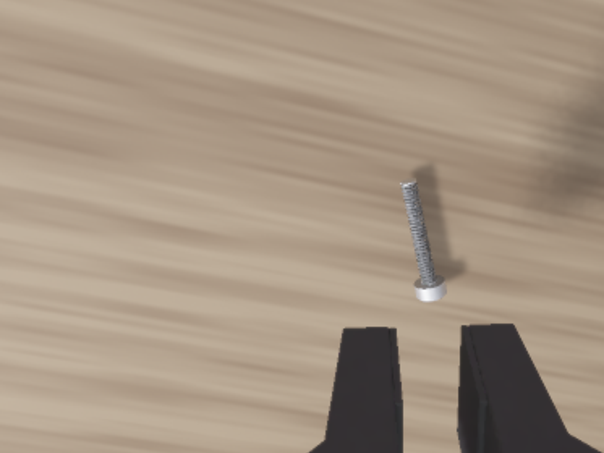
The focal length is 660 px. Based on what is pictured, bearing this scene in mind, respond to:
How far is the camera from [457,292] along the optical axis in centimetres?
16.4

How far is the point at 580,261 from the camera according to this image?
0.162m

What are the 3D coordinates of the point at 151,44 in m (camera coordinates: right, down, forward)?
(-0.032, -0.040, 0.144)

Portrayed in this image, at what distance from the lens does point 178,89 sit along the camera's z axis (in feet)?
0.483

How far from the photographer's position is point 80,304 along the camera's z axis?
0.164 metres

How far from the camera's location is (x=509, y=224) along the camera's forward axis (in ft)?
0.519

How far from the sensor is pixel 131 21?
0.142m

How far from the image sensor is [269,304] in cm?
16.4

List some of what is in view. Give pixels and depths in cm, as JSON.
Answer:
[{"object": "bolt", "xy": [421, 246], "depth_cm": 15.4}]

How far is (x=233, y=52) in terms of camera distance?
0.474 feet
